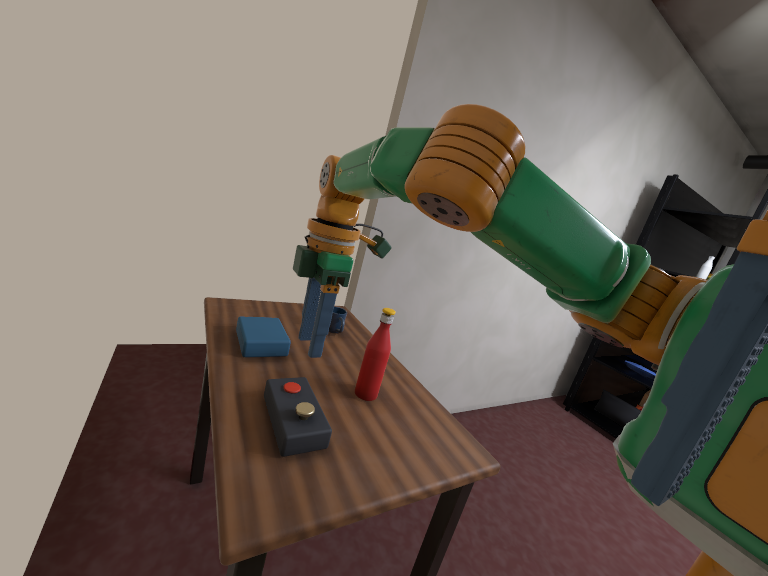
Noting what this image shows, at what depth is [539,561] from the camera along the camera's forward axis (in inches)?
53.24

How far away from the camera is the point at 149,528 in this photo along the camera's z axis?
3.603 feet

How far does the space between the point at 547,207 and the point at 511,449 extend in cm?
219.4

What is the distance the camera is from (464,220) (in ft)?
0.795

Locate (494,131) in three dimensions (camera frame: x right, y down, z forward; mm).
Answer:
(74, -105, 215)

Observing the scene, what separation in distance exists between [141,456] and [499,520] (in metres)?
1.606

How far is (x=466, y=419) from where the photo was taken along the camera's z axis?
221.3 centimetres

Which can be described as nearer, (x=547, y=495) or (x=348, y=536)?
(x=348, y=536)

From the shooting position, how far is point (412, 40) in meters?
1.295

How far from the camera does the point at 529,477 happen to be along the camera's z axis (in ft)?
5.985

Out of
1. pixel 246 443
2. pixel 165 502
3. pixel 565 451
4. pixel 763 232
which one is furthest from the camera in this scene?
pixel 565 451

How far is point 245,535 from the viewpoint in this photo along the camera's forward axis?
429mm

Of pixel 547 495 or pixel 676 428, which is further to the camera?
pixel 547 495

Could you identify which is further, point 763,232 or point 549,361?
point 549,361

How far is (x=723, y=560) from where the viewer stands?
218 millimetres

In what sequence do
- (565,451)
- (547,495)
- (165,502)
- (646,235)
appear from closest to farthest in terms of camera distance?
(165,502) → (547,495) → (565,451) → (646,235)

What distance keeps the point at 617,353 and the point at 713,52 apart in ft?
7.356

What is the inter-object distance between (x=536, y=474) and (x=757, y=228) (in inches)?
87.02

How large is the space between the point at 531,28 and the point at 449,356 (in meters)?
1.740

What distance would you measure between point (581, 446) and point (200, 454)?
7.828 feet

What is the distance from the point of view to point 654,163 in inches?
94.29

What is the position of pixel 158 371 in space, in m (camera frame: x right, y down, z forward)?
(-1.314, 0.486, 1.868)

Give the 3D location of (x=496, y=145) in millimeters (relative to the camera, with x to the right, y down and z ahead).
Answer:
(76, -96, 216)
